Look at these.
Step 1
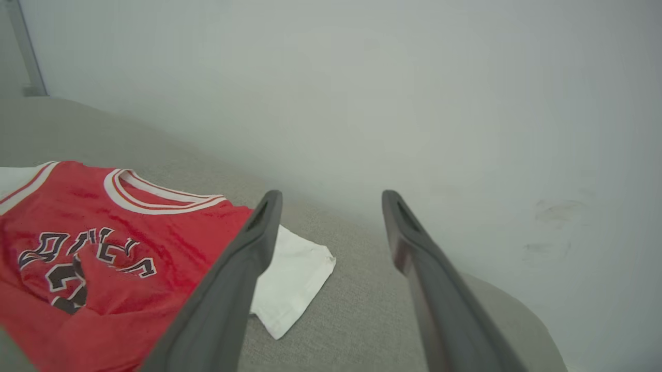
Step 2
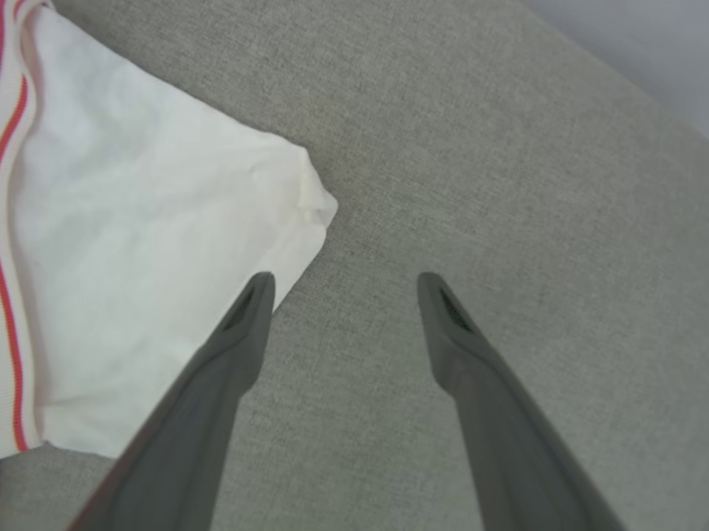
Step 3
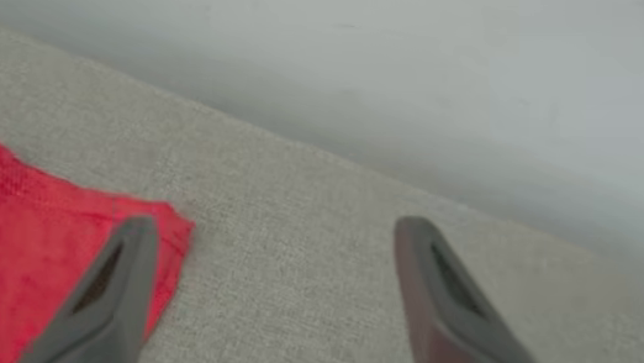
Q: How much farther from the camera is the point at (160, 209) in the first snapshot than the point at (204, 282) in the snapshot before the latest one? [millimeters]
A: 190 millimetres
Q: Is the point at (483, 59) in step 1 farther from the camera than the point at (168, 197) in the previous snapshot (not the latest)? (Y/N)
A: Y
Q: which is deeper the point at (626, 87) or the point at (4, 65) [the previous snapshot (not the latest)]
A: the point at (626, 87)
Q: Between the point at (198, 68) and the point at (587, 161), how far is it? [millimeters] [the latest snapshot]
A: 308 millimetres
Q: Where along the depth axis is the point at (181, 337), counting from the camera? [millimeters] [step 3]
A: 256 millimetres
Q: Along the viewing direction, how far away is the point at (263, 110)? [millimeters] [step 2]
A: 141 millimetres
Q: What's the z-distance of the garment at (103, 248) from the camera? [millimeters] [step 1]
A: 265 millimetres
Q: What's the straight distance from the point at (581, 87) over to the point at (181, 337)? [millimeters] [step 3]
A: 307 millimetres
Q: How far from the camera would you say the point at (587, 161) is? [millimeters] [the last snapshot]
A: 462 millimetres
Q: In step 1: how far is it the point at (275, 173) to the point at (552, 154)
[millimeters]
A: 552 millimetres
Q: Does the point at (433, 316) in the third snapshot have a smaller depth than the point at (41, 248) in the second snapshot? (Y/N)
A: Y
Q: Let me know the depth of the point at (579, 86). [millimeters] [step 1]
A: 367 millimetres
